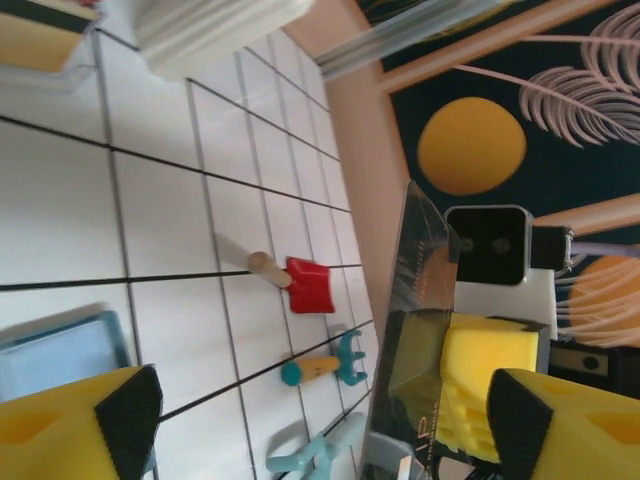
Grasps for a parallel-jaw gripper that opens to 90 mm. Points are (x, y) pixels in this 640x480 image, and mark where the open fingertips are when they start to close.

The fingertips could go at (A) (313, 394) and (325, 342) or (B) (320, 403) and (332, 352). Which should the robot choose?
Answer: A

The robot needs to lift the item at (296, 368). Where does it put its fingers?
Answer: [[305, 350], [310, 387]]

